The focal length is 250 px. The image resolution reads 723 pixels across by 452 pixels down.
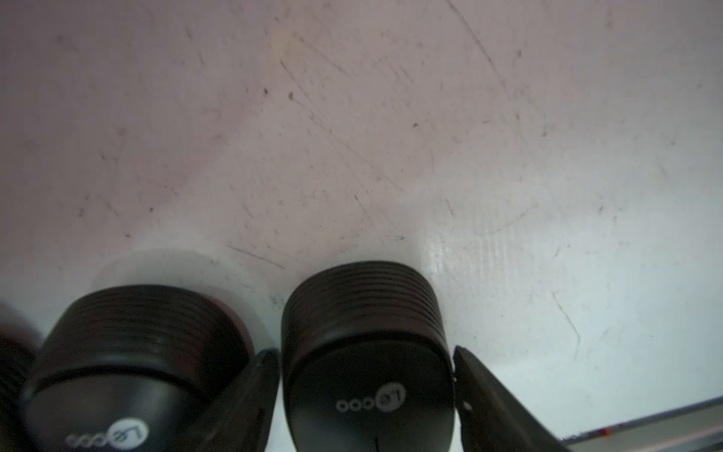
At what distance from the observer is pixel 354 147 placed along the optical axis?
0.09m

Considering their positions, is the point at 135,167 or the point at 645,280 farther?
the point at 645,280

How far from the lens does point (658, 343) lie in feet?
0.39

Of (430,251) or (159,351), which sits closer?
(159,351)

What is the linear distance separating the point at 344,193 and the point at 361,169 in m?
0.01

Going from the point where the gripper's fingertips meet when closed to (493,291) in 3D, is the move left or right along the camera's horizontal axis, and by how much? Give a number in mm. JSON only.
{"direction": "right", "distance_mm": 56}

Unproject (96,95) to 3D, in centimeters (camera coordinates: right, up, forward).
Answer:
(-8.3, 3.7, 7.8)

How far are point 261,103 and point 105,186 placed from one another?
0.06 m

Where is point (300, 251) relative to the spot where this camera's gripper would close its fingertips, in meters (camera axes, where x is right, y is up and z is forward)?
(-0.024, 0.040, 0.001)

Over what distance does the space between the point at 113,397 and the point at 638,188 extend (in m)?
0.19

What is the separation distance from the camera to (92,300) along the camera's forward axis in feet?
0.26

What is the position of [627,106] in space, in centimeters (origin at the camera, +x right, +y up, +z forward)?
(10.0, 4.1, 9.4)

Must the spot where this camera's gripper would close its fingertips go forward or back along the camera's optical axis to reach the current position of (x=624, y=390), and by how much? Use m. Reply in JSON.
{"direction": "forward", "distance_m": 0.030}

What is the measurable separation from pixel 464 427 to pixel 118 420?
104mm

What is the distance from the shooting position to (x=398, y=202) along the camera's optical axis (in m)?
0.10

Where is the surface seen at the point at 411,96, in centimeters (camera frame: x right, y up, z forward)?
(1.7, 4.1, 8.7)

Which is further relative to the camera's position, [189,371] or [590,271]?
[590,271]

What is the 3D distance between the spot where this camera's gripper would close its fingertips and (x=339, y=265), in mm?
36

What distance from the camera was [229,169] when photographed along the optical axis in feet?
0.29

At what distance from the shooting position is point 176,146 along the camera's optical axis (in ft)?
0.28

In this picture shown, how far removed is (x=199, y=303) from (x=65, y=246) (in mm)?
50

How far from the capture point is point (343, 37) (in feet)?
0.27

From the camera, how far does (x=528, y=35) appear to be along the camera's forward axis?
0.284 ft

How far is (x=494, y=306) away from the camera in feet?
0.36

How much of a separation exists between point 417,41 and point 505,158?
0.05m
